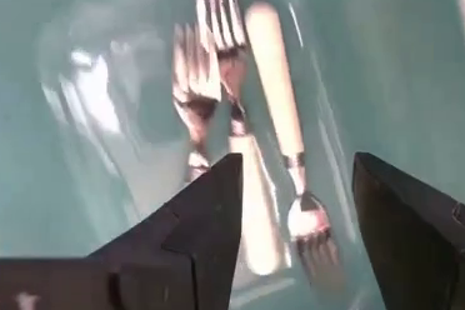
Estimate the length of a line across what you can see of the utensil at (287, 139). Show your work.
True span ≈ 17.5 cm
Endpoints: (253, 5), (325, 286)
Span in the image = √((325 - 253)² + (286 - 5)²) = 290 px
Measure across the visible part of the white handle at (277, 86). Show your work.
True span ≈ 8.9 cm
Endpoints: (257, 4), (295, 155)
Span in the image = √((295 - 257)² + (155 - 4)²) = 156 px
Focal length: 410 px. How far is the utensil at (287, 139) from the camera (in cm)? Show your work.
Depth = focal length × true span / span in the image = 410 × 17.5 / 290 = 24.7 cm
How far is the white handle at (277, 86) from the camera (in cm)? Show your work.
Depth = focal length × true span / span in the image = 410 × 8.9 / 156 = 23.4 cm
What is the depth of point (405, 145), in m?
0.175
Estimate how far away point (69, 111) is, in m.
0.226
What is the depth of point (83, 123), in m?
0.228
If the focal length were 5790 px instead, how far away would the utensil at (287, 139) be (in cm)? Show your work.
Depth = focal length × true span / span in the image = 5790 × 17.5 / 290 = 349.4 cm
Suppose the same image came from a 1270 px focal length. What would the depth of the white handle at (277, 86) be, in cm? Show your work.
Depth = focal length × true span / span in the image = 1270 × 8.9 / 156 = 72.5 cm
